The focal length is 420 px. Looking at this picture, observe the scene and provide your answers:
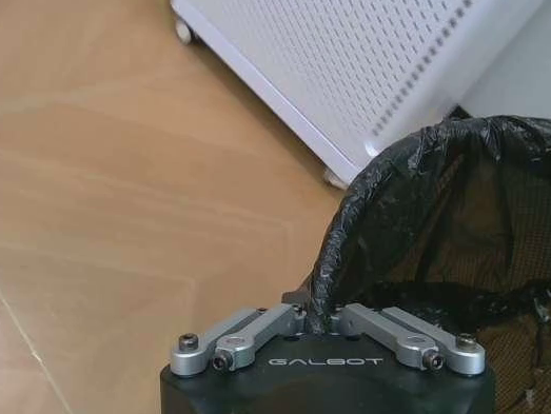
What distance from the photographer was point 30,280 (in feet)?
1.691

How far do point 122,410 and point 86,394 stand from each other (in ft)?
0.141

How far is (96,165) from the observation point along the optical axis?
25.54 inches

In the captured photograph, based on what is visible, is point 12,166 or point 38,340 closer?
point 38,340

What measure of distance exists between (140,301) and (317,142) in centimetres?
39.2

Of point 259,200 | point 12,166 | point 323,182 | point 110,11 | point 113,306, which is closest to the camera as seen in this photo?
point 113,306

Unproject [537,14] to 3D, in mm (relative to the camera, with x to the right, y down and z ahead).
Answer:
(560, -412, 849)

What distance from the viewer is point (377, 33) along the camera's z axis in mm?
571

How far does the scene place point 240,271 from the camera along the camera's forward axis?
622 millimetres

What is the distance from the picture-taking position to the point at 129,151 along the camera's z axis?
0.687m

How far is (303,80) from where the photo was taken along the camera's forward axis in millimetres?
698

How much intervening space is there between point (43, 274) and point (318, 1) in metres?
0.538

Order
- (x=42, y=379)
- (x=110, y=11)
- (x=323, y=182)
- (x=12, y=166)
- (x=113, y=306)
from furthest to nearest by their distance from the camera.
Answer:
(x=110, y=11) → (x=323, y=182) → (x=12, y=166) → (x=113, y=306) → (x=42, y=379)

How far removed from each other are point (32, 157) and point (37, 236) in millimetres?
139

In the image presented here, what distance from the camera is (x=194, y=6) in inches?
32.38

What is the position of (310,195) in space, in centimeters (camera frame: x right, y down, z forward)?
(6.4, -2.2, 76.4)

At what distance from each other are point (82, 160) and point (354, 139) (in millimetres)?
429

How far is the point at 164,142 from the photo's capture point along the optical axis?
725 millimetres

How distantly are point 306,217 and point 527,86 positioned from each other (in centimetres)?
63.4

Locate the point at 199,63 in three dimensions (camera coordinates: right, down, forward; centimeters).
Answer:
(-16.3, -30.9, 89.2)

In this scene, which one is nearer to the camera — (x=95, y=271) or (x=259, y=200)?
(x=95, y=271)

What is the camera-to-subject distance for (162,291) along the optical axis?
56.3 centimetres

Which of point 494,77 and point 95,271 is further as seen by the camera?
point 494,77
